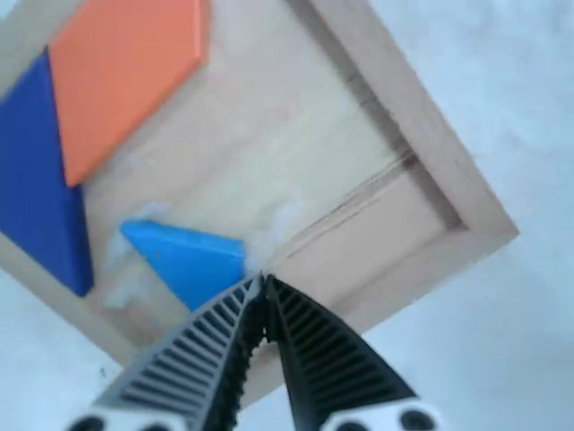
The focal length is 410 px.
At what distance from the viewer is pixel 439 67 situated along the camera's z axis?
0.319 feet

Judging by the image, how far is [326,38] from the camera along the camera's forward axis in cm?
9.5

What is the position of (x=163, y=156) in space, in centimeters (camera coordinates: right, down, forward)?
(-3.0, -1.4, 10.8)

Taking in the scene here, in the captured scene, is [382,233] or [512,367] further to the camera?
[512,367]

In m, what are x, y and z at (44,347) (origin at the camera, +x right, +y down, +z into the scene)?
(-0.077, 0.045, 0.135)

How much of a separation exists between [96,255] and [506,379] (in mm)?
139

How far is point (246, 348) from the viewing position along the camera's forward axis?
10.4cm

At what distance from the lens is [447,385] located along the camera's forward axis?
0.139 m

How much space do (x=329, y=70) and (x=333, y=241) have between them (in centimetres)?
4.7

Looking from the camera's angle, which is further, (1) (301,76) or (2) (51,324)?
(2) (51,324)

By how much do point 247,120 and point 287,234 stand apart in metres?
0.034

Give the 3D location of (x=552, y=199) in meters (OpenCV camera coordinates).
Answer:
(0.075, -0.003, 0.111)

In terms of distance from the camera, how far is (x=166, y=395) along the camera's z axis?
3.28 inches

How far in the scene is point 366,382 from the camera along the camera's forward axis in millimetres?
87

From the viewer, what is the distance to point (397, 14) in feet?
0.304

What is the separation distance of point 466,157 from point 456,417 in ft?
0.318

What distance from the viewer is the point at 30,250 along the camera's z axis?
0.114 m

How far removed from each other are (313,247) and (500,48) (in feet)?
0.221

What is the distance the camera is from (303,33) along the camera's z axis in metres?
0.095

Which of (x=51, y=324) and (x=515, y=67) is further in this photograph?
(x=51, y=324)

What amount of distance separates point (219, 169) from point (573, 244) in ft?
0.337
